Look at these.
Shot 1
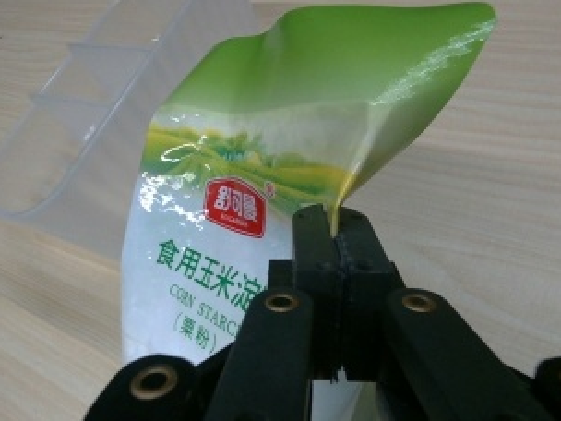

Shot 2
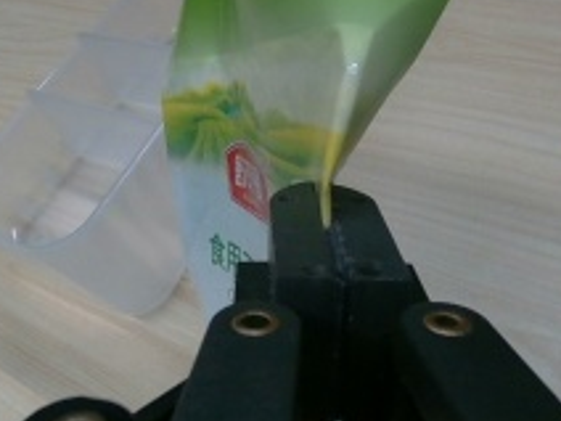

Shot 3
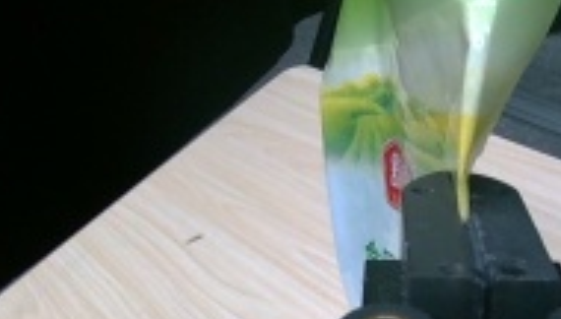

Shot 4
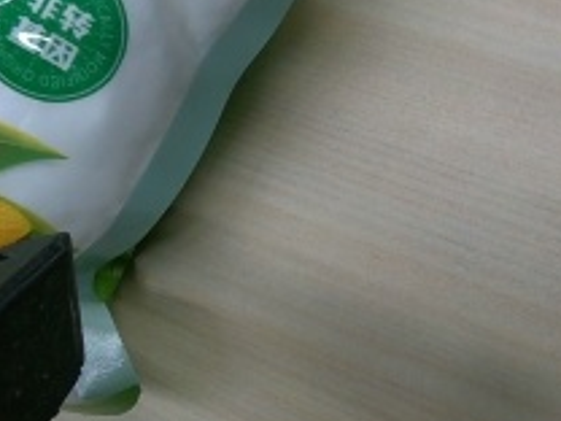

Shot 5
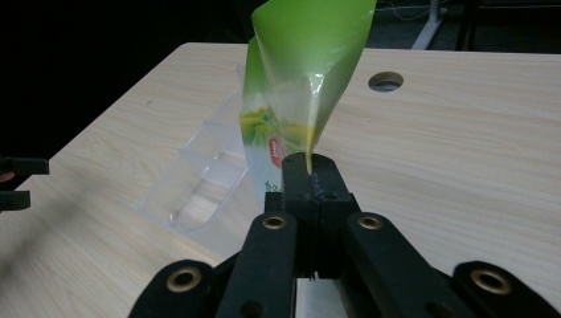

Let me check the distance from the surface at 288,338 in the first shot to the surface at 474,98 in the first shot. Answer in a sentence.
I'd say 0.246 metres.

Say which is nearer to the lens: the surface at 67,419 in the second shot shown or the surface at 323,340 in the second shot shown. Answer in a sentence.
The surface at 67,419 in the second shot shown is in front.

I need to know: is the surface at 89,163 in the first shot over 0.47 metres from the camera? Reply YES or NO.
NO

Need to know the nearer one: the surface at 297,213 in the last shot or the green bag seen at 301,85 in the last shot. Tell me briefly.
The surface at 297,213 in the last shot, I think.

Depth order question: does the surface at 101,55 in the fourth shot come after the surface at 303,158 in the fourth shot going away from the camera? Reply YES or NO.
NO

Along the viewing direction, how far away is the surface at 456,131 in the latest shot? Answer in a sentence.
The depth is 0.334 metres.

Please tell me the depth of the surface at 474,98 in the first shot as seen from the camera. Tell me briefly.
Around 0.255 metres.

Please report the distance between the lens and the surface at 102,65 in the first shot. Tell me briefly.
Approximately 0.320 metres.

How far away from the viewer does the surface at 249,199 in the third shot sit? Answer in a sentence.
That's 0.563 metres.

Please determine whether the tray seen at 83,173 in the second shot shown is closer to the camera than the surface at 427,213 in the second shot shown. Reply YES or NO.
NO

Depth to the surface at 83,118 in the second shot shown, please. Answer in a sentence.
That's 0.348 metres.

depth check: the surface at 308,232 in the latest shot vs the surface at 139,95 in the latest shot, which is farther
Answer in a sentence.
The surface at 139,95 in the latest shot, it's more distant.

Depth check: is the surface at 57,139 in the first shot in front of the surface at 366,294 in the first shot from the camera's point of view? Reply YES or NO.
NO

